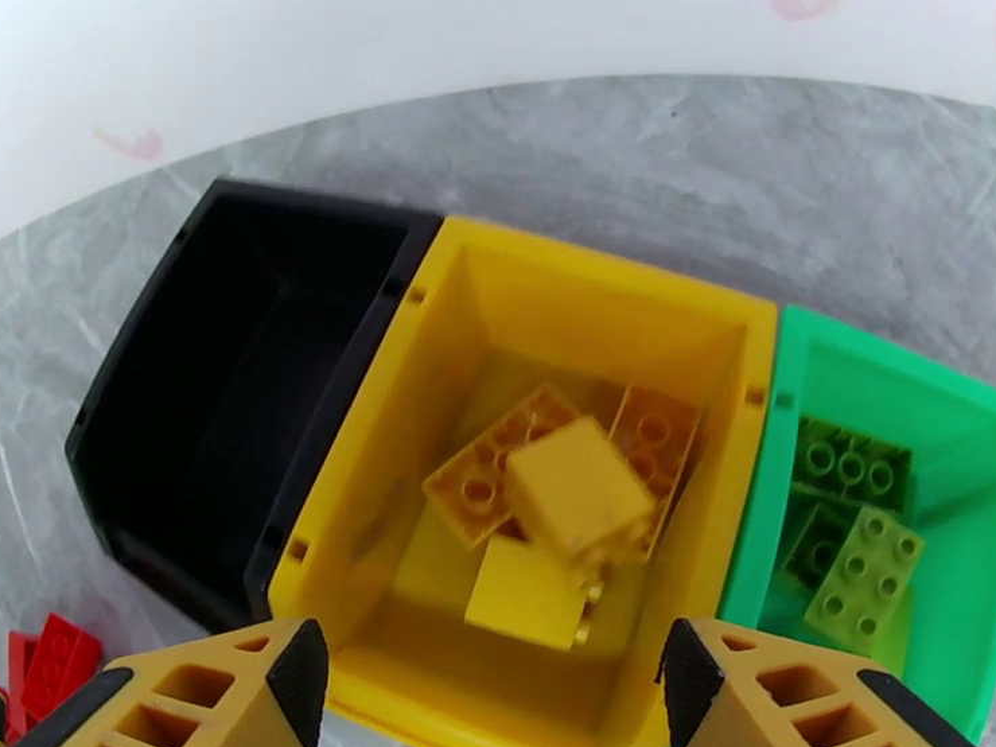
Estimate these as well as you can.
Input: After a 6.5 cm push forward along its pointing axis, is the end effector still shy of the yellow bin @ <610, 272>?
Output: Yes.
Input: Do I correct left or right to get aligned with the yellow bin @ <610, 272>?
Output: Right, I think.
Input: How much more forward travel do the fingers need to be level with the yellow brick @ <580, 491>?
Output: 7.6 cm.
Input: what sideways move puts the gripper in line with the yellow brick @ <580, 491>?
Output: It comes to 2.6 cm to the right.
Input: wrist cam says up or down from the gripper axis for the yellow bin @ <610, 272>?
Output: It has to go up to point at the yellow bin @ <610, 272>.
